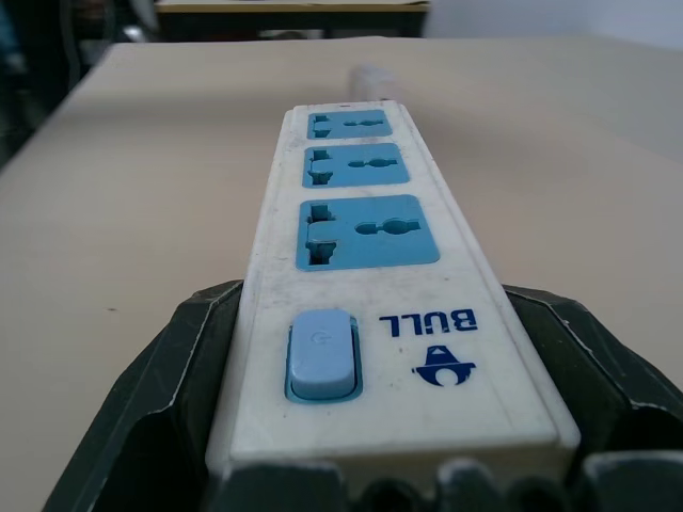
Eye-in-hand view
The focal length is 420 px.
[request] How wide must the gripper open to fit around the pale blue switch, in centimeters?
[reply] I'd say 1.0 centimeters.
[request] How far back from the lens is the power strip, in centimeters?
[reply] The depth is 7.0 centimeters.
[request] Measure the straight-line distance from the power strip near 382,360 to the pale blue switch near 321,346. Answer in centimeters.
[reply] About 1.0 centimeters.
